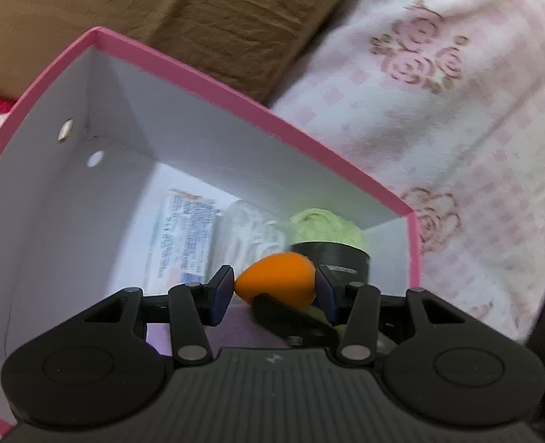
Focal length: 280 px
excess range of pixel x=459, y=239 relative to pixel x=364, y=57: 3.2 inches
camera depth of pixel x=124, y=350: 2.2 inches
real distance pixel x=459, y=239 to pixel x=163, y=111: 12.4 inches
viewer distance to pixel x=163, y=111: 6.5 inches
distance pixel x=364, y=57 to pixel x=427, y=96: 2.3 inches
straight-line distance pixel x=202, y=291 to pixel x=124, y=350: 2.0 inches
